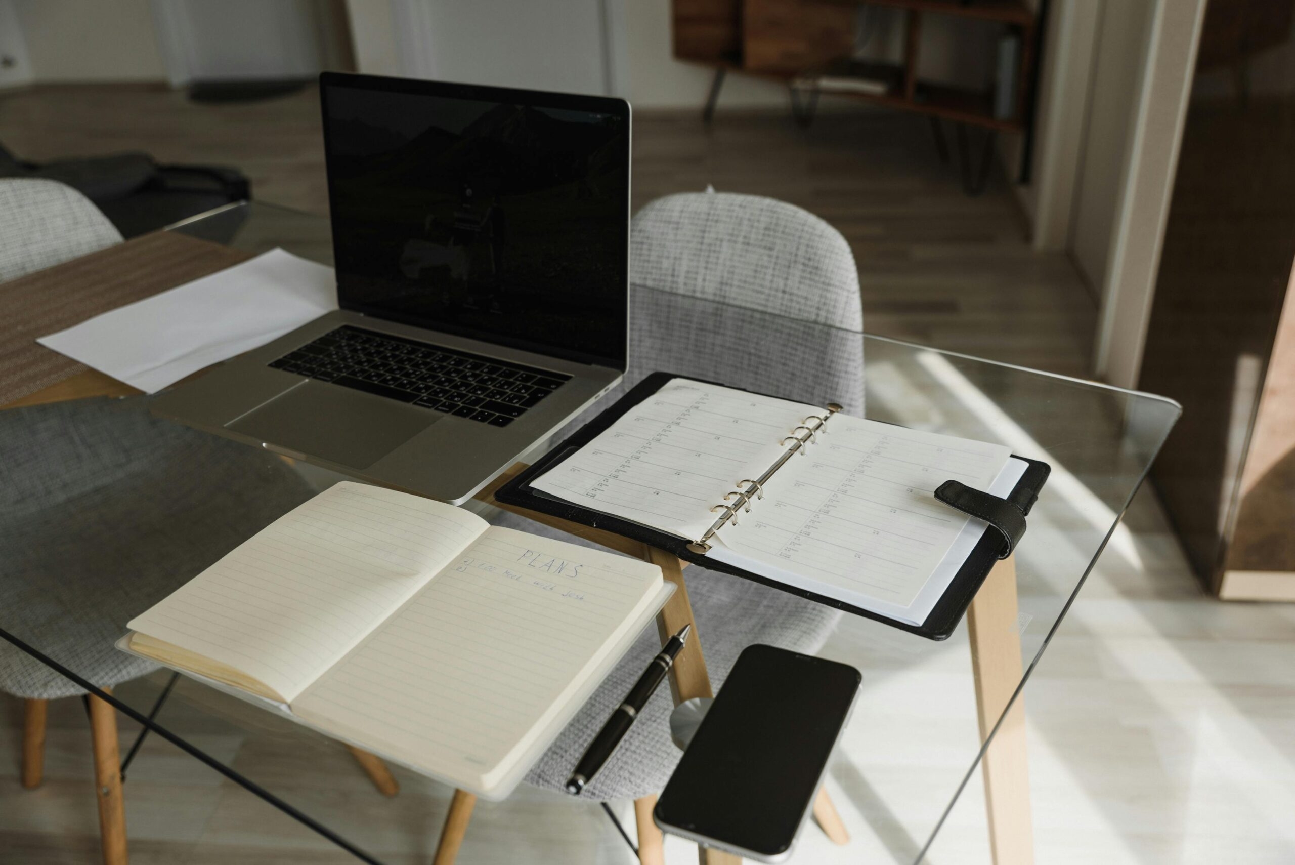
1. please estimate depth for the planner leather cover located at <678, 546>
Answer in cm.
93.9 cm
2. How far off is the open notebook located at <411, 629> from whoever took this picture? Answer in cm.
87.9 cm
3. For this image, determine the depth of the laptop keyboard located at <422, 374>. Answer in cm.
118.2 cm
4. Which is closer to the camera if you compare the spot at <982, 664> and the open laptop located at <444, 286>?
The spot at <982, 664>
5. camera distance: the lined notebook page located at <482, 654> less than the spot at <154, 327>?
Yes
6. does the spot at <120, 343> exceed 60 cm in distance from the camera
Yes
